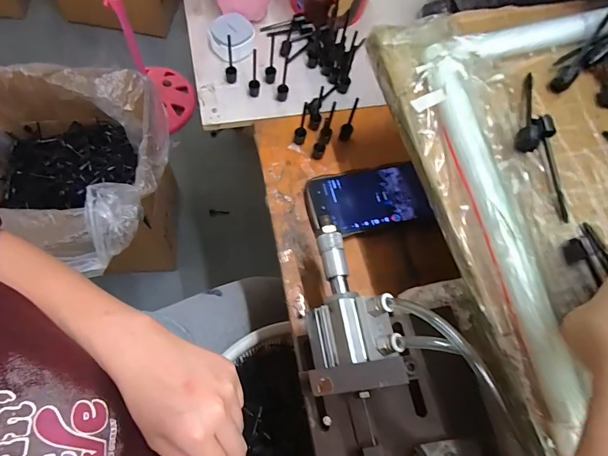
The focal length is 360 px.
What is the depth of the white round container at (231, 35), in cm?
47.9
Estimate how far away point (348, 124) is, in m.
0.42
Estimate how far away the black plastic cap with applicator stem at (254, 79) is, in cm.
44.8
